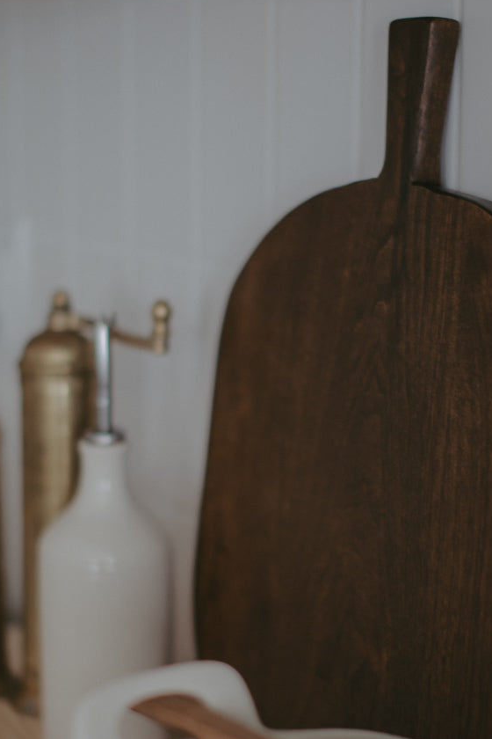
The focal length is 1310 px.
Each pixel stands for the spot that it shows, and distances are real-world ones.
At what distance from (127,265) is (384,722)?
0.50 m

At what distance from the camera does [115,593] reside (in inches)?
36.6

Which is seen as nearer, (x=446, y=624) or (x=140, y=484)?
(x=446, y=624)

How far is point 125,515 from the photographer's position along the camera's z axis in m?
0.94

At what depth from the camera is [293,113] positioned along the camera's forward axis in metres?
0.94

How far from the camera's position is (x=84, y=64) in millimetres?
1181

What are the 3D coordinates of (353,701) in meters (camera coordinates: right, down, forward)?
(0.07, 0.21, 0.81)

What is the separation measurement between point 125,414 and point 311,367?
0.35m

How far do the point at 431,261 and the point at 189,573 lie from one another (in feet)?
1.49

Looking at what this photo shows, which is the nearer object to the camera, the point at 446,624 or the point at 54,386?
the point at 446,624

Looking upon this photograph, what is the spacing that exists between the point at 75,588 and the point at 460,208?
0.40 m

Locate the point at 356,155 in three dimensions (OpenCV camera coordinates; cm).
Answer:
(7, -14, 88)

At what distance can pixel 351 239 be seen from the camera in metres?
0.82

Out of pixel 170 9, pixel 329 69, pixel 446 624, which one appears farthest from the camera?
pixel 170 9

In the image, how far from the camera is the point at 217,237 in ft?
3.38

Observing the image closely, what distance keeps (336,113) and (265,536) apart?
291 millimetres

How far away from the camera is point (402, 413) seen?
78 centimetres

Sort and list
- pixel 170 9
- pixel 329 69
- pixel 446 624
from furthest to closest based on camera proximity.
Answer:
pixel 170 9, pixel 329 69, pixel 446 624

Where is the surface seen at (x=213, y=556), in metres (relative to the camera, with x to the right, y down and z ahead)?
(-0.02, 0.13, 0.94)

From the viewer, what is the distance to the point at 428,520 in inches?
30.1

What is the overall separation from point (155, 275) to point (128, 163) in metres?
0.10

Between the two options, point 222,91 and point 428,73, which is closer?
point 428,73

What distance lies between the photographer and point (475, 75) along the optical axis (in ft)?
2.55
